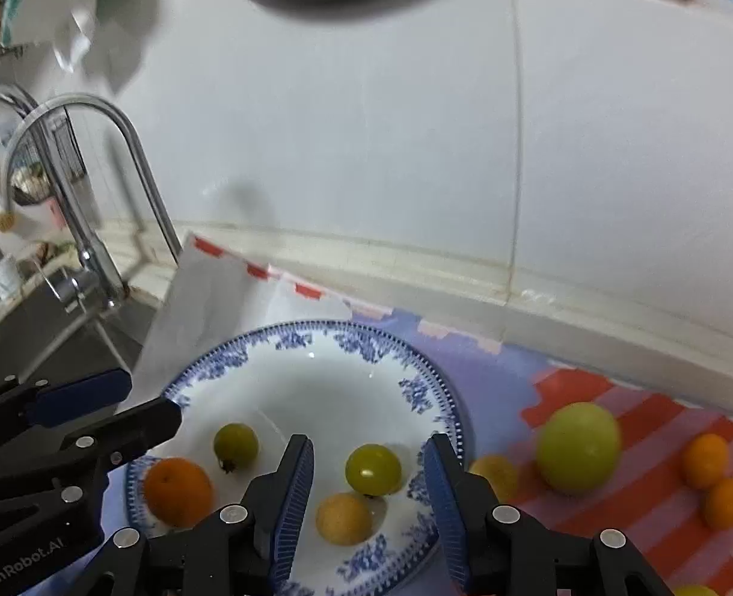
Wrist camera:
Judge whether the point at (x=88, y=403) lies more than 8 centimetres away from the camera. Yes or no?
Yes

Work out how far the faucet near (x=145, y=171) is from the striped mat near (x=490, y=361). (Unit: centimetres) No need to be exact.
Between the faucet near (x=145, y=171) and the striped mat near (x=490, y=361), the distance is 27 centimetres.

Tell me the distance from the viewpoint to the faucet near (x=145, y=171). (Unit: centimetres) No need to be exact.
The estimated depth of the faucet near (x=145, y=171) from the camera is 21 centimetres.

What's the depth to the point at (x=525, y=371)? (Unit: centimetres) No need to be exact.
The point at (x=525, y=371) appears at a camera distance of 23 centimetres.

How far from the camera would you say the point at (x=337, y=454) is? (Unit: centimetres) No need to be exact.
In camera coordinates, the point at (x=337, y=454) has a depth of 20 centimetres.

Where along the depth axis is the striped mat near (x=490, y=361), counting from the camera? (Unit: centimetres) No need to be exact.
As far as I can tell, the striped mat near (x=490, y=361) is 24 centimetres from the camera.

